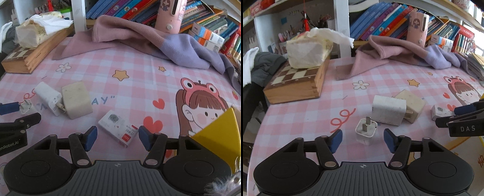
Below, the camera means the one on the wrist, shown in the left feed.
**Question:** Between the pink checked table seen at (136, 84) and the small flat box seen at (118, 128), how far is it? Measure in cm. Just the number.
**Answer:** 11.0

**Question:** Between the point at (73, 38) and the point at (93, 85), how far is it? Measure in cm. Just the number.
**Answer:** 15.9

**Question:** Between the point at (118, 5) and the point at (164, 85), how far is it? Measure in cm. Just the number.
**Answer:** 34.7

